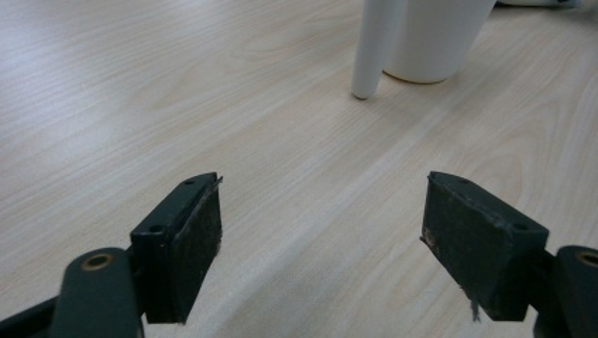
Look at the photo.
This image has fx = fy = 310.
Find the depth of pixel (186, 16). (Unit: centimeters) 27.2
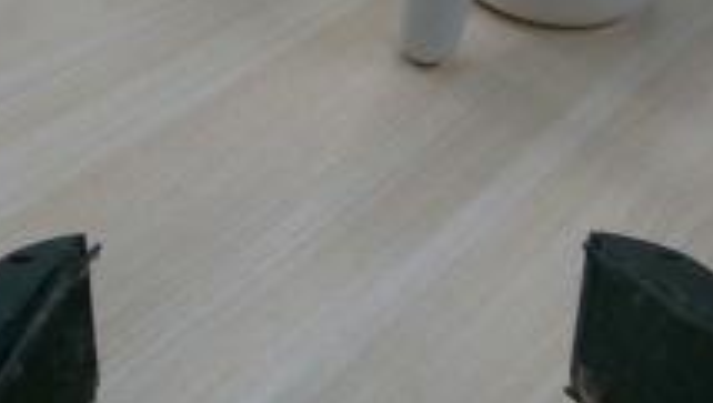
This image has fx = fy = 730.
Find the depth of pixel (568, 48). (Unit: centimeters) 23.0
